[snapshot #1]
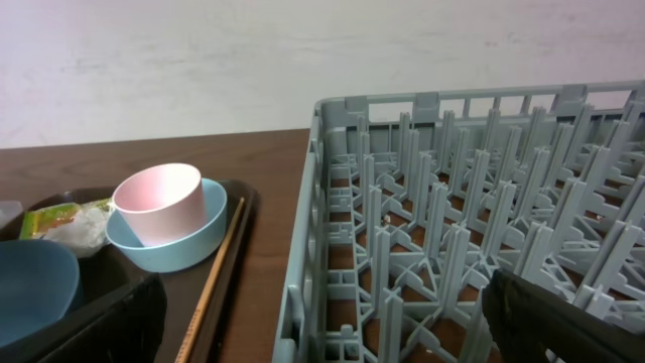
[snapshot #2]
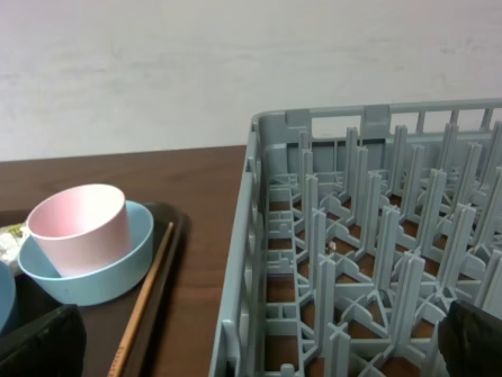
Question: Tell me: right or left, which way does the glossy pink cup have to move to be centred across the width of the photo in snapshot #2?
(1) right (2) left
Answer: 1

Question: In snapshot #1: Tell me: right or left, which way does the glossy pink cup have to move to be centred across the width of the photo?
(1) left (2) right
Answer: 2

